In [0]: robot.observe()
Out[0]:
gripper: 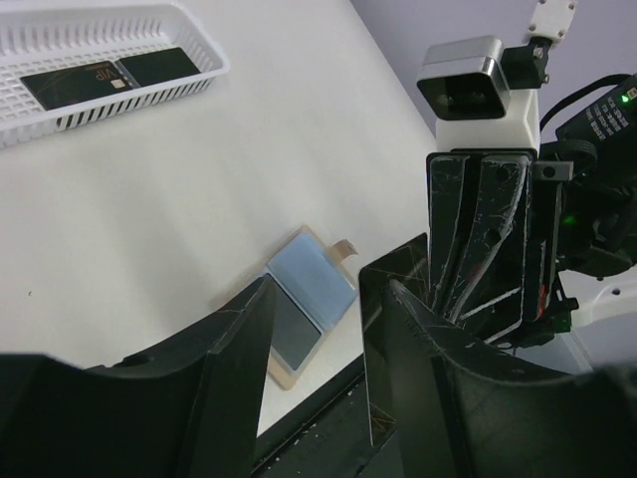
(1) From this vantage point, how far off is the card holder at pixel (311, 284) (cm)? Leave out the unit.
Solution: 41.5
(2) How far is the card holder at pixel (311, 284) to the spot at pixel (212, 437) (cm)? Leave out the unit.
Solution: 34.0
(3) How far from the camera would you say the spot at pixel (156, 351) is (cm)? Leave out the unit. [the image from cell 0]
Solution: 7.8
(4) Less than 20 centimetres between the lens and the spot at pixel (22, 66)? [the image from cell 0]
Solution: Nope
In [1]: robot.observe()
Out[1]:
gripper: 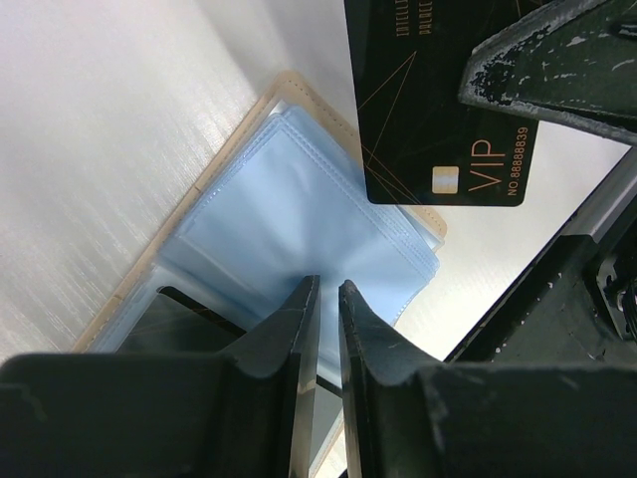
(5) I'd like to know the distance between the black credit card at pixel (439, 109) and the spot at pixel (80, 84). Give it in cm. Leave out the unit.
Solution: 10.9
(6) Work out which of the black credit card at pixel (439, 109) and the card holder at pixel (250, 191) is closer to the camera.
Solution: black credit card
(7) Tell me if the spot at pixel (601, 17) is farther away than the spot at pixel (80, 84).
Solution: Nope
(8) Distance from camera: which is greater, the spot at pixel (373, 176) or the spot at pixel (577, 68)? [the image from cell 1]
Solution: spot at pixel (373, 176)
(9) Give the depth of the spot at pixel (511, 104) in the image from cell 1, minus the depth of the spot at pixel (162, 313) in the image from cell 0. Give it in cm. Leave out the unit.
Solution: -21.5
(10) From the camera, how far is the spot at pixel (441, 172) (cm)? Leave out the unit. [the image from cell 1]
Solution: 13.0
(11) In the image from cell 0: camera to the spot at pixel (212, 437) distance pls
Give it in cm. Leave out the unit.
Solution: 7.5
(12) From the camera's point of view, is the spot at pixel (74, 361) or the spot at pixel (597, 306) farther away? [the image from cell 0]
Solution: spot at pixel (597, 306)
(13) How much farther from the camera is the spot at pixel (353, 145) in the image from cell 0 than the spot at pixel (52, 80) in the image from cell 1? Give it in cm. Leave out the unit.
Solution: 46.7
